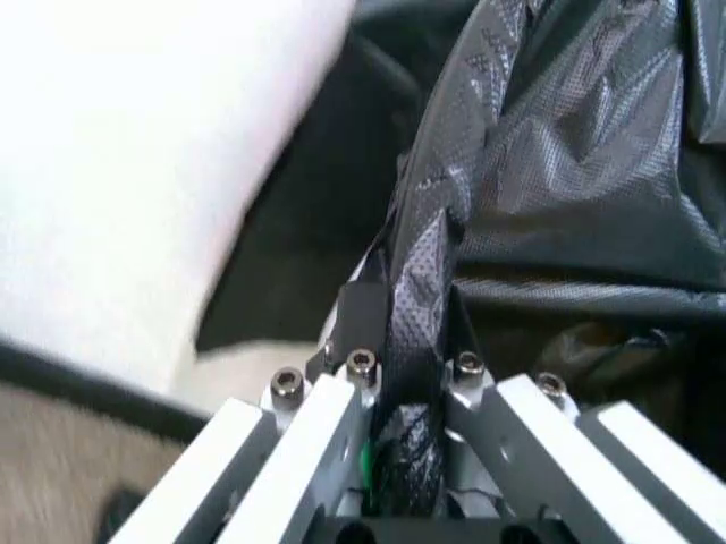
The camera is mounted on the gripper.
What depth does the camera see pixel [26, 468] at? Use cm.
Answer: Depth: 37.0 centimetres.
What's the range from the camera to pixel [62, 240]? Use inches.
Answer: I'd estimate 12.5 inches.
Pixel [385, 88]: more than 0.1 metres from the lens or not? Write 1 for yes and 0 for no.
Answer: 1
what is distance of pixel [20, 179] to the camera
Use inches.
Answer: Close to 11.3 inches.
